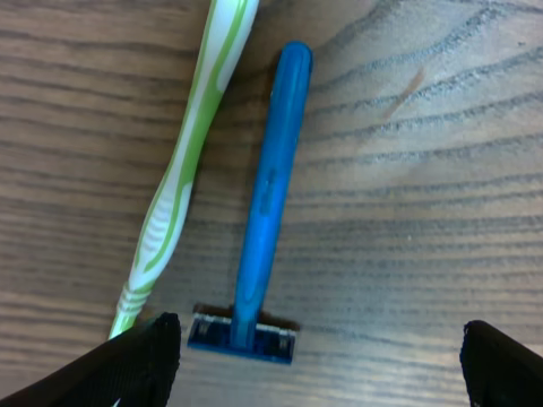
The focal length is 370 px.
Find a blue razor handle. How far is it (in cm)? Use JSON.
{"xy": [289, 95], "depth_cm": 11.0}
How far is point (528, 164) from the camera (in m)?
0.13
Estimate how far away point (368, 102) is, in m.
0.12
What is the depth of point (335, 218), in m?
0.13
